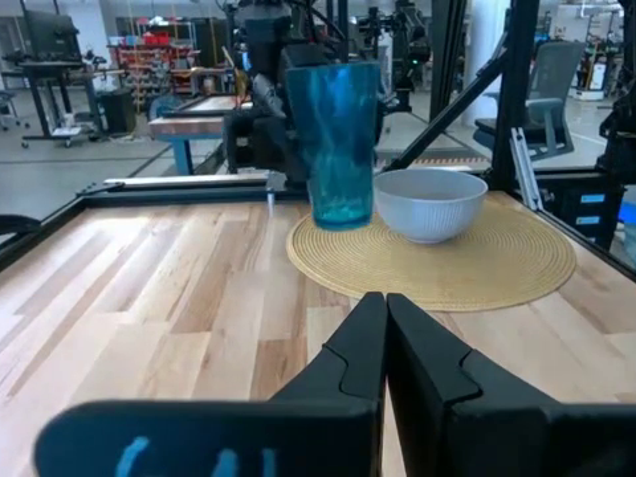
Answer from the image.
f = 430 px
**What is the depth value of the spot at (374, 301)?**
I'd estimate 0.099 meters.

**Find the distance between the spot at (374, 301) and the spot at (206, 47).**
approx 4.912 meters

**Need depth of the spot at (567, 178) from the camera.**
0.742 meters.

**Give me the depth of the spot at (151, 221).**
Roughly 0.694 meters.

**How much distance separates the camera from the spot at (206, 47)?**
Roughly 4.455 meters from the viewpoint.

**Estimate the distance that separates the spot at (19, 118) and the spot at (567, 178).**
It's about 5.603 meters.

